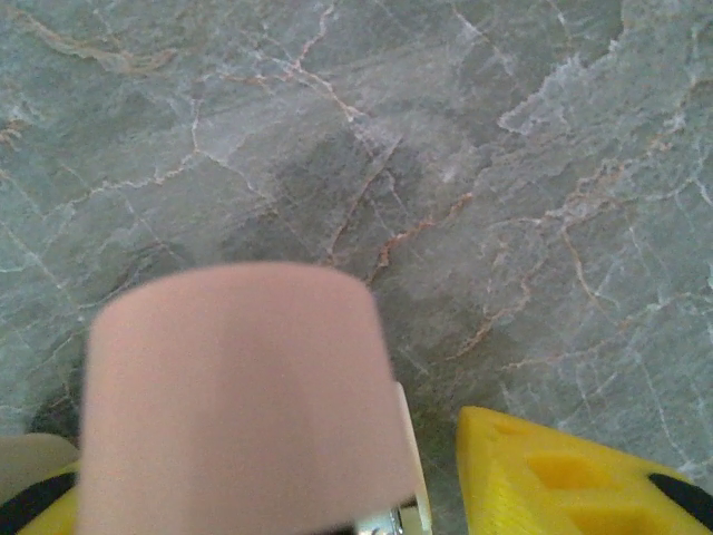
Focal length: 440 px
Prompt: what is distance of pixel (82, 171) to the camera
Response: 3.3in

Prompt: Let me know the depth of pixel (501, 427).
Response: 3.1in

Prompt: What's the depth to pixel (414, 427)?
Response: 3.8in

Prompt: What distance separates pixel (193, 220) from the camera?
Response: 3.4in

Prompt: Is the separation between pixel (546, 214) and the camera under 8in? True or false?
Response: True

Prompt: how far is it pixel (414, 427) to pixel (598, 386)
Response: 1.7in

Prompt: What's the z-distance of pixel (595, 180) from the camera?
Response: 3.5in

